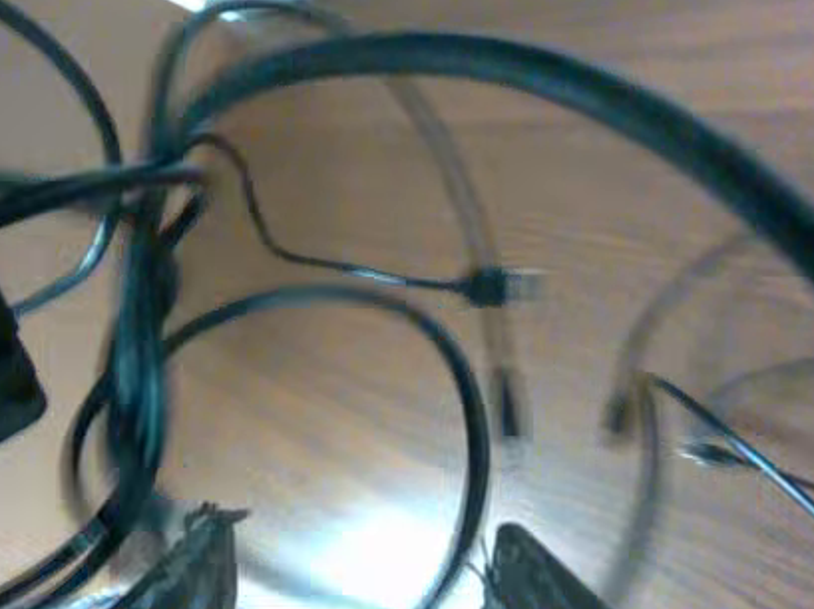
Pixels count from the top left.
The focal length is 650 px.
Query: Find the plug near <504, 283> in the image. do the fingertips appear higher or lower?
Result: lower
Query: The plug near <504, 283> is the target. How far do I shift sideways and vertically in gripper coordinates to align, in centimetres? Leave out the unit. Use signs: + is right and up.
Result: [9.9, -10.9]
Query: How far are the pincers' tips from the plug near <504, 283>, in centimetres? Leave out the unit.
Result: 40.7
